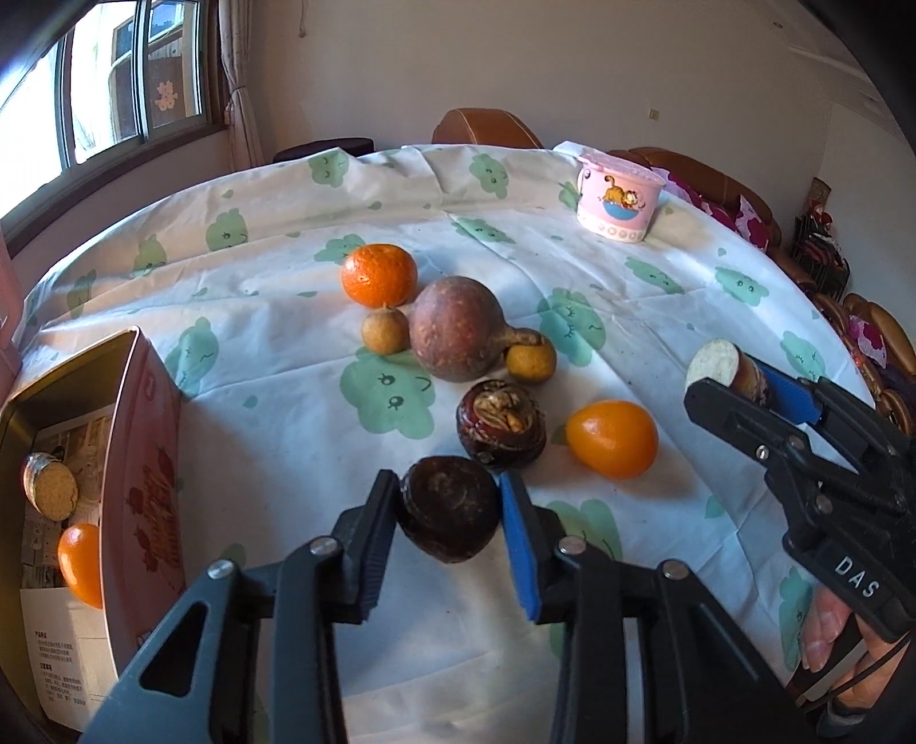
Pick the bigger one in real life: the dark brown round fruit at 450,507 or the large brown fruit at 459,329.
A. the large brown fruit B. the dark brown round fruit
A. the large brown fruit
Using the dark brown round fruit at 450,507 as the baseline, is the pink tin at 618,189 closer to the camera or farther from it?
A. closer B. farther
B. farther
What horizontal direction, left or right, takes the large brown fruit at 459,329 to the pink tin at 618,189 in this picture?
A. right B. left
A. right
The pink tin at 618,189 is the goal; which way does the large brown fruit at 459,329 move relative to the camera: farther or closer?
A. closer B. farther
B. farther
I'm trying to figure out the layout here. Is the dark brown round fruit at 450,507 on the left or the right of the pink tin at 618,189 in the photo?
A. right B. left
B. left
